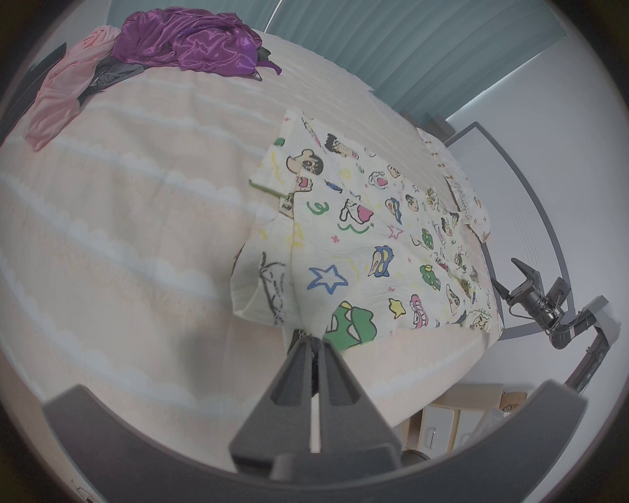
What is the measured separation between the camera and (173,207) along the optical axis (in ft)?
0.344

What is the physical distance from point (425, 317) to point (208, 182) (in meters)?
0.265

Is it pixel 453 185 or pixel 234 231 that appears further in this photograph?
pixel 453 185

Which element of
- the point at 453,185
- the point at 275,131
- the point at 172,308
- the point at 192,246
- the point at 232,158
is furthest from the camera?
the point at 453,185

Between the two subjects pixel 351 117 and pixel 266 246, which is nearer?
pixel 266 246

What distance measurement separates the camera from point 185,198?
0.366 ft

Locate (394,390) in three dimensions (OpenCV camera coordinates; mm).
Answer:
(89, 151, 141)

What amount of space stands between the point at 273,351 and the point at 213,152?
181mm

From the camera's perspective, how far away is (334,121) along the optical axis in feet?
0.927

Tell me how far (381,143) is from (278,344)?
0.473 metres

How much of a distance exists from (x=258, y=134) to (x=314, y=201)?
0.119 meters

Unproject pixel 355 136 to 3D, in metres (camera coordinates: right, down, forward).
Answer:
(0.088, -0.238, 0.302)

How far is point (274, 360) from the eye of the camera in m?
0.102

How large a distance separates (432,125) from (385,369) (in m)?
1.855

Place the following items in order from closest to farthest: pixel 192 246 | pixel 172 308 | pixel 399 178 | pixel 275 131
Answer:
pixel 172 308 → pixel 192 246 → pixel 275 131 → pixel 399 178

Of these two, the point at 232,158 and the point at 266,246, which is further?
the point at 232,158

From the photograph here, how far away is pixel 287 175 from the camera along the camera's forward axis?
161mm

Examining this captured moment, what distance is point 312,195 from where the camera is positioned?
15.1 centimetres

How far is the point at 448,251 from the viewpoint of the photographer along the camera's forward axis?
1.126 feet

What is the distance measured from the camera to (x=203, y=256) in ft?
0.348

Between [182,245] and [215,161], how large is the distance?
3.39 inches

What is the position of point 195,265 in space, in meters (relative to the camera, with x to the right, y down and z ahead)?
(-0.080, 0.009, 0.101)

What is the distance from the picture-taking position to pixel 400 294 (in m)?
0.160
